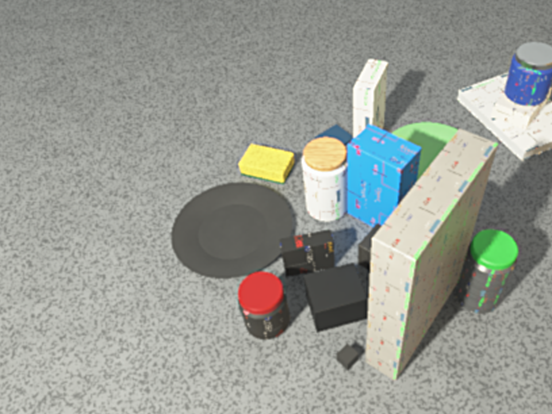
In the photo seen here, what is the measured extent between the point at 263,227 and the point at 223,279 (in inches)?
4.94

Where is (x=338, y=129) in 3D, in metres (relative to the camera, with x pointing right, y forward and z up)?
(0.139, 1.142, 0.171)

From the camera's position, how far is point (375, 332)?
2.338 feet

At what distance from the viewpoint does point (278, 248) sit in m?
0.947

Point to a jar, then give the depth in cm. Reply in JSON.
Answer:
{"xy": [531, 73], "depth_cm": 98.9}

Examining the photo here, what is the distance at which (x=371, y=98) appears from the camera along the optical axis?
98.3cm

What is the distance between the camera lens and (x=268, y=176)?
1062 millimetres

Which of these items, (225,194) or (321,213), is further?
(225,194)

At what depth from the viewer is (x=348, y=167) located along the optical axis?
2.953 ft

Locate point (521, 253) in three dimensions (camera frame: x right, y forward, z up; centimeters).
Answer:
(43.4, 89.7, -8.3)

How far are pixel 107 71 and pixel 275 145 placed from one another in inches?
21.47

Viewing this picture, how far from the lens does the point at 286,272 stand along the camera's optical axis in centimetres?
91.0

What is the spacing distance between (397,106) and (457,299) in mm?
512

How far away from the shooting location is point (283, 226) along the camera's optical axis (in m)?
0.978

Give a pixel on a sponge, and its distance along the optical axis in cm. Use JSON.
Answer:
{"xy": [267, 164], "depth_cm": 105.9}

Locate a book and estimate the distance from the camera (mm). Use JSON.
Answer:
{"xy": [516, 138], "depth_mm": 1046}

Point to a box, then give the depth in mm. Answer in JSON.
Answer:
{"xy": [370, 96], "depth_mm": 982}

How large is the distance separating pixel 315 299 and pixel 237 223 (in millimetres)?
262

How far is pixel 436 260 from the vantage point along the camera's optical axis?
63.0 centimetres
